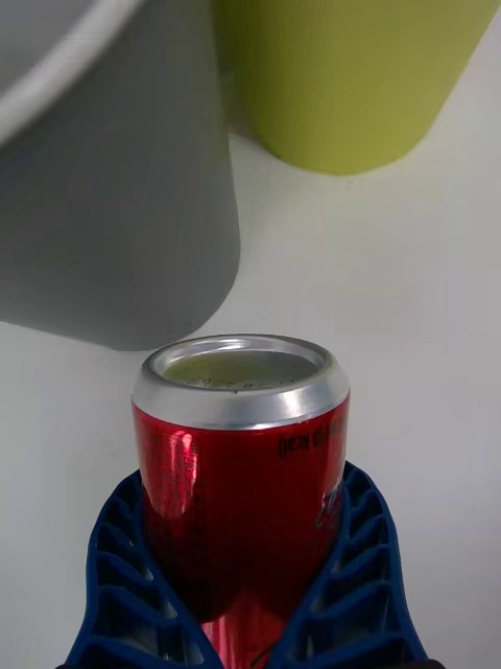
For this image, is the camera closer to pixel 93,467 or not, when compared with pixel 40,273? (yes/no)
No.

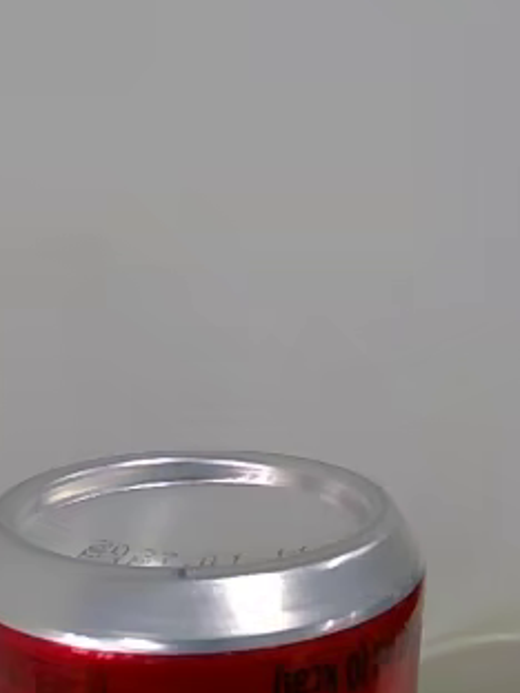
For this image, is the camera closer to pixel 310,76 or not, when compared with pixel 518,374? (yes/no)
Yes.

